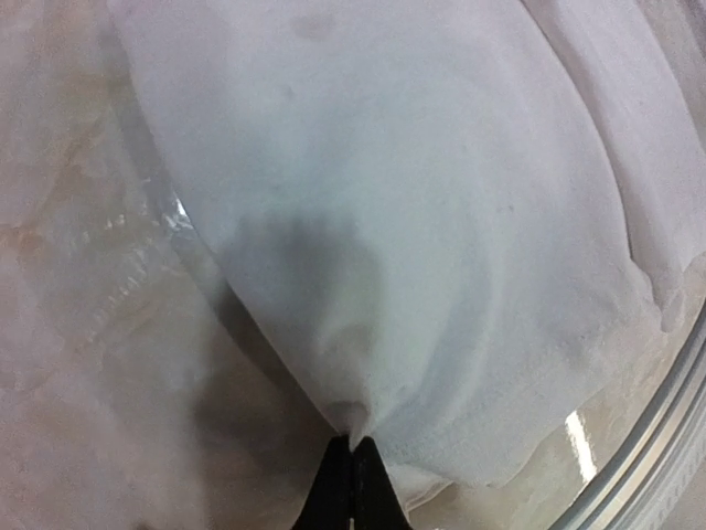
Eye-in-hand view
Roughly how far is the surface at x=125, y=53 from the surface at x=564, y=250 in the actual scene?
5.9 in
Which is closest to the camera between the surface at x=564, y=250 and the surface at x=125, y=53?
the surface at x=125, y=53
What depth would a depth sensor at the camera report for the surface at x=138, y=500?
3.1 in
